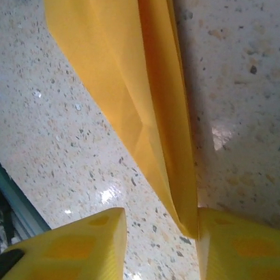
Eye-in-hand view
[request] I'm the arm. In my wrist camera, how far is the sheet at column 121, row 58 above or below where I'm pointing in centimetres?
[reply] up by 5.1 centimetres
[request] Quick one: lateral offset from the jaws to the sheet at column 121, row 58 in centimetres?
[reply] left by 1.4 centimetres
[request] Compute the distance along the gripper's forward axis from the finger tips to the sheet at column 121, row 58. Answer in centimetres.
[reply] ~2.6 centimetres
